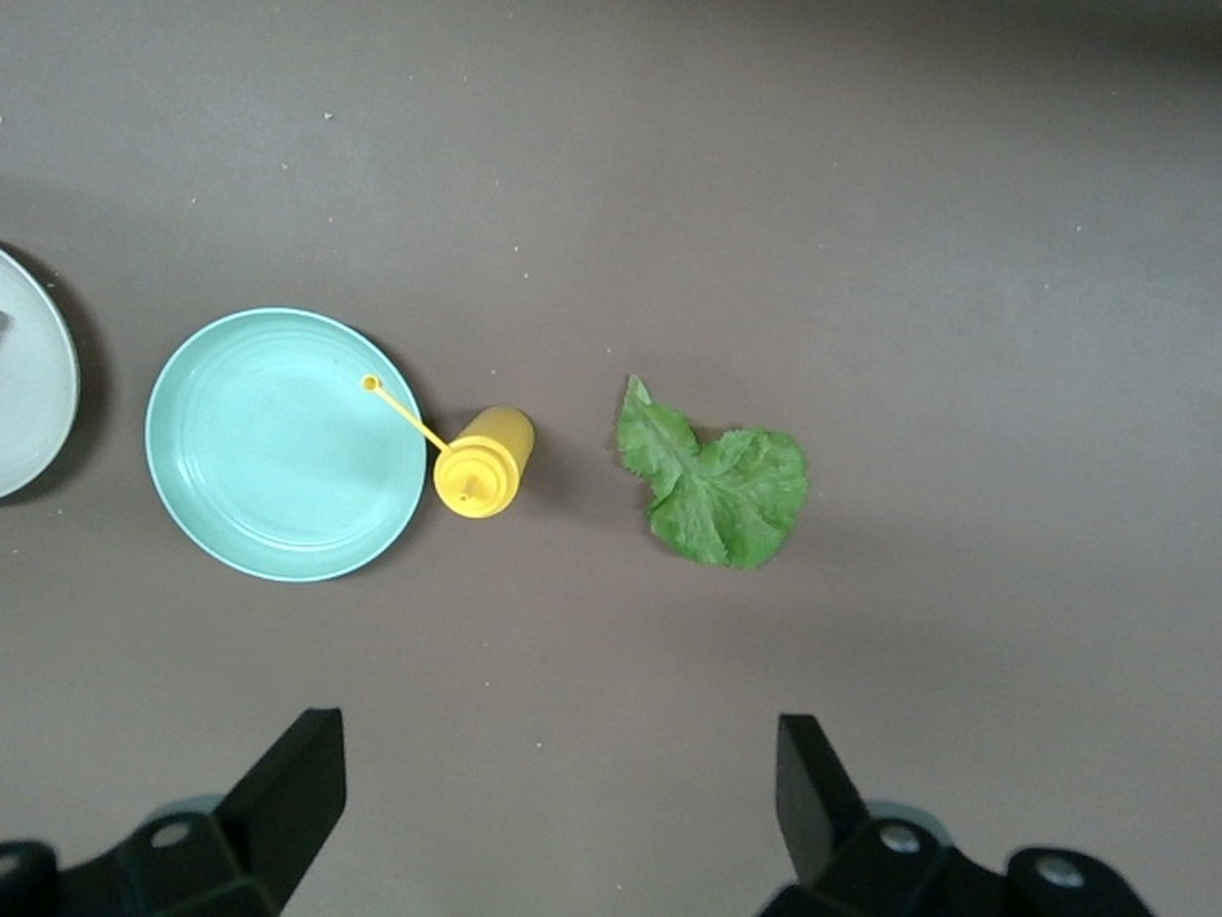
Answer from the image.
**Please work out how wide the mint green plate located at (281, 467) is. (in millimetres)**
About 198 mm.

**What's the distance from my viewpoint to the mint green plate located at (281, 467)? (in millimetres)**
About 547 mm.

